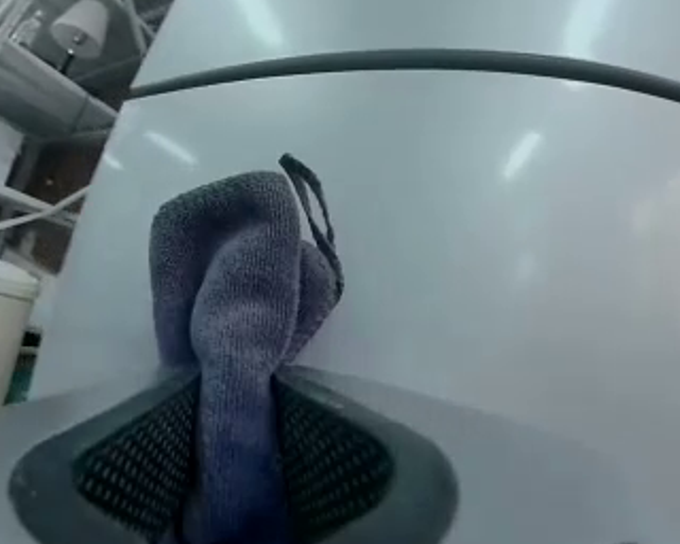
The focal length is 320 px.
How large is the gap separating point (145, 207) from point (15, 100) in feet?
4.698

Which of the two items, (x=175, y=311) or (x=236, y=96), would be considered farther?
(x=236, y=96)

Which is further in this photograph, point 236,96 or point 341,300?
point 236,96

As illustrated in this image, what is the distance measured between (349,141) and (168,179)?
0.116 m

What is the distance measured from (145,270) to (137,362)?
0.181 feet

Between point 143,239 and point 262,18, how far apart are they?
0.181 metres

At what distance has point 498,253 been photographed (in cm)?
13.6

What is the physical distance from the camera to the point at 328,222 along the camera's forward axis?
0.147 meters

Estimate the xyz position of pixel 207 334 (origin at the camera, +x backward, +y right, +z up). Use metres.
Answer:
(-0.098, -0.041, -0.021)

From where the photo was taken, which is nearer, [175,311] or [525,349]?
[175,311]

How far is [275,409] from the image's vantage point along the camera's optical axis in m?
0.103

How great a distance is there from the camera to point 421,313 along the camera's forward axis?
0.138 metres

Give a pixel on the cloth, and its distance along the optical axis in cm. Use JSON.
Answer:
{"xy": [245, 275], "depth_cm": 10.0}

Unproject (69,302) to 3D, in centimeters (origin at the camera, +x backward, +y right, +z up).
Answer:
(-18.4, -19.3, -3.2)

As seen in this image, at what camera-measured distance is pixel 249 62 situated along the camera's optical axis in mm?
175

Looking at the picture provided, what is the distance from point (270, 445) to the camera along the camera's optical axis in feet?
0.337

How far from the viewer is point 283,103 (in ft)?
0.540

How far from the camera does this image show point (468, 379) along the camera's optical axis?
0.131 meters
